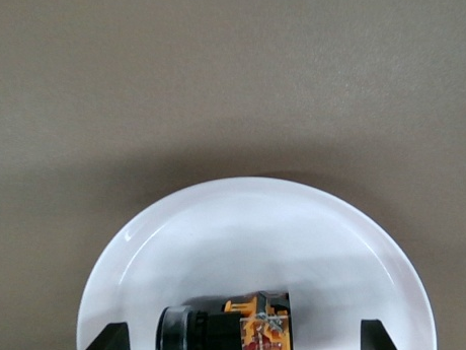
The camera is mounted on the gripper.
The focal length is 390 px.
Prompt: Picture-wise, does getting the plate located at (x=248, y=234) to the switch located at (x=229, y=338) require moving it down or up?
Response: Down

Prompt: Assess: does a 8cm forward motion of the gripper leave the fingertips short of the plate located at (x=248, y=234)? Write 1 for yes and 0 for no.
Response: 0

